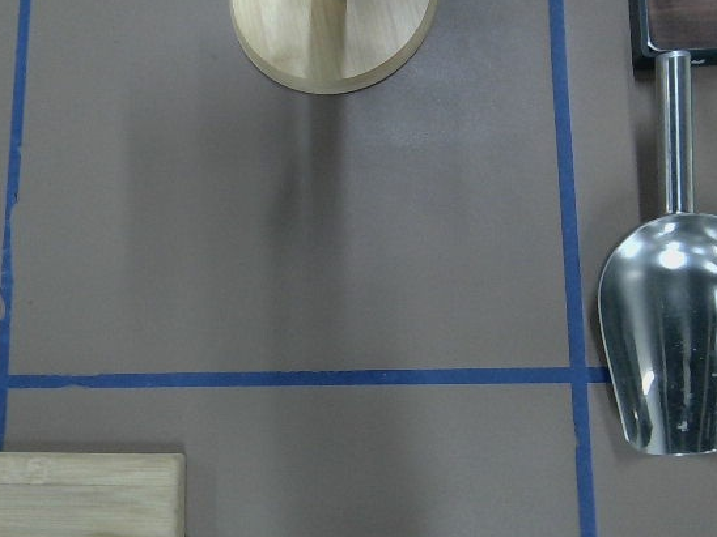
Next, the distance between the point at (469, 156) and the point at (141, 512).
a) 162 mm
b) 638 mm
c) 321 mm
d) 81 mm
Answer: c
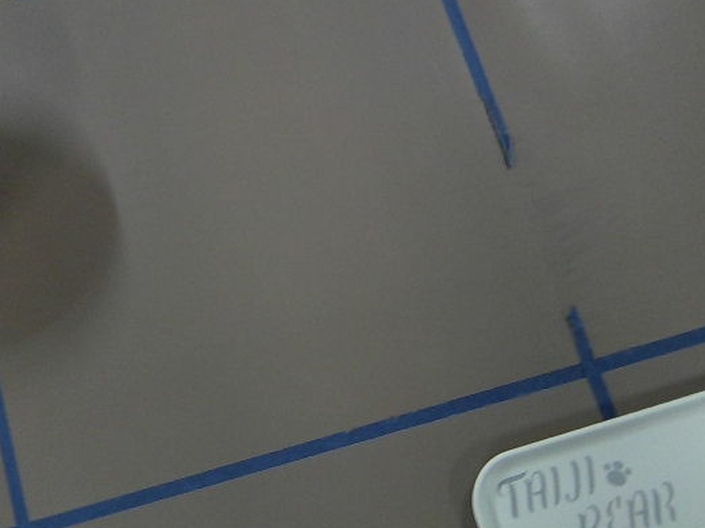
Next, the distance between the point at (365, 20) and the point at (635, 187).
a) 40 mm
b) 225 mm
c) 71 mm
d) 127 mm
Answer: b
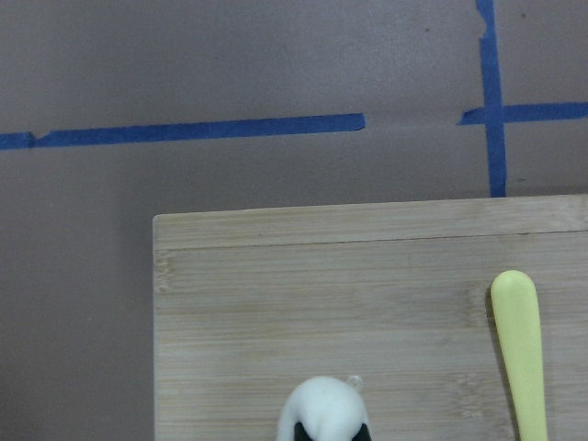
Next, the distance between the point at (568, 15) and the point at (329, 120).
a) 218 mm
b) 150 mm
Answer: b
